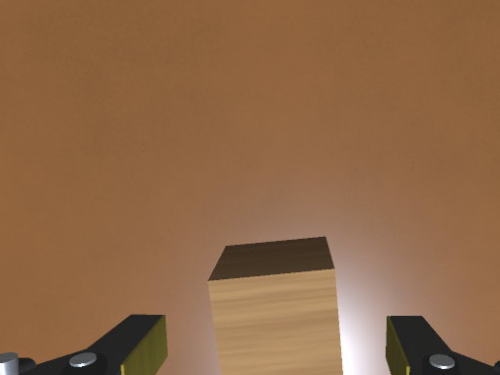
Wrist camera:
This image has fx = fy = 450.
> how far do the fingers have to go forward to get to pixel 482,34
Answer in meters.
0.035
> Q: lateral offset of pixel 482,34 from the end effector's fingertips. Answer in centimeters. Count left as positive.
-6.0
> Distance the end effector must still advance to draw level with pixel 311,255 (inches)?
0.6
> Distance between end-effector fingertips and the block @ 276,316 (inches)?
0.2
